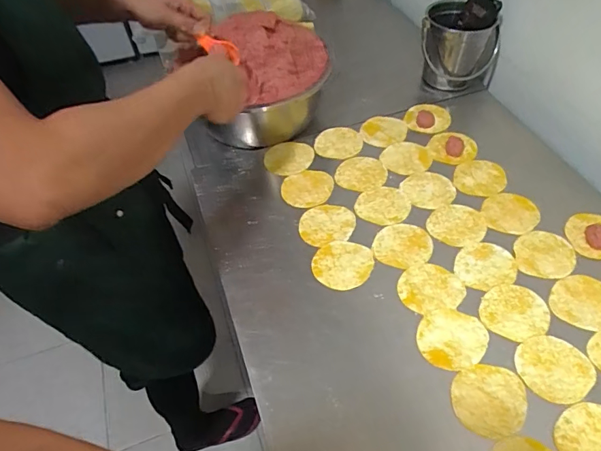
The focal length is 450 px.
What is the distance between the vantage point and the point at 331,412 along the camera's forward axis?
50.9 centimetres

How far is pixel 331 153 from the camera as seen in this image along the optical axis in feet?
2.58

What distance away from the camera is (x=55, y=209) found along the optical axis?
394mm

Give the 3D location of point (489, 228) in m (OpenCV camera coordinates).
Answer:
(0.285, 0.005, 0.657)

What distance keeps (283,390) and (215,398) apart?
83.0 cm

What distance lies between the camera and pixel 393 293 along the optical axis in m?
0.60

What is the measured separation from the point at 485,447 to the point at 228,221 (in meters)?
0.46

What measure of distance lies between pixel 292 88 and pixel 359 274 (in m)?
0.35

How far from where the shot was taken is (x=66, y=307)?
69.1 cm

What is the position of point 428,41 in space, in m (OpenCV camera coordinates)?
(0.240, -0.343, 0.820)

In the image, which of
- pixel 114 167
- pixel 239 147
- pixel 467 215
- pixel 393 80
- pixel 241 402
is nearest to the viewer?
pixel 114 167

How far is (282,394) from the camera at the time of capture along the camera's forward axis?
0.53 m

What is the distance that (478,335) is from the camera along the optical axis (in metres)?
0.56

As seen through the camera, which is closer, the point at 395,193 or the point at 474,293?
the point at 474,293

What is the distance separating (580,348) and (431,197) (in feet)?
0.97

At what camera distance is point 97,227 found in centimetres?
60.9

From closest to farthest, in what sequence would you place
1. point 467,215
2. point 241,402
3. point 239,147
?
point 467,215, point 239,147, point 241,402

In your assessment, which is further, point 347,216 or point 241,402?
point 241,402

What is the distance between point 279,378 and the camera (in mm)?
543

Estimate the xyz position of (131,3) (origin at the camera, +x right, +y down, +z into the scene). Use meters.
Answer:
(-0.250, -0.329, 0.679)

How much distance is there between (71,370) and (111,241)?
3.190 ft

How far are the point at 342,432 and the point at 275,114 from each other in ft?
1.57

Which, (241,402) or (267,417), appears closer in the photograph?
(267,417)
